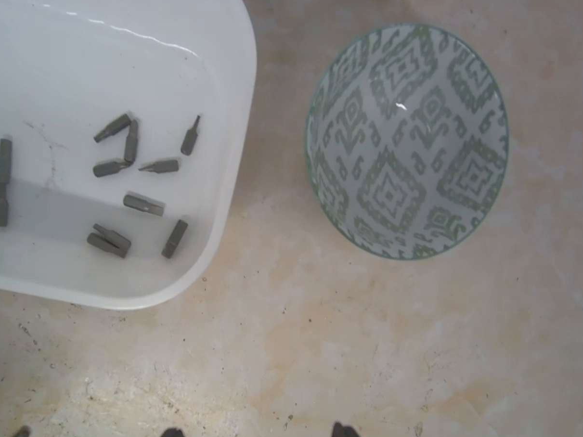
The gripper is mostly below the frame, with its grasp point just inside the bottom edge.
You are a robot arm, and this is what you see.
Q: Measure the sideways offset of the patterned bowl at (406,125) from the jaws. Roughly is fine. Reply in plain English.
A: 0.09 metres to the right to line up with the patterned bowl.
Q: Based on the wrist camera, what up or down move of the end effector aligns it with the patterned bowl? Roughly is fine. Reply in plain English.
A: Roughly 0.06 metres up.
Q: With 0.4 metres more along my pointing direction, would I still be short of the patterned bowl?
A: Nope.
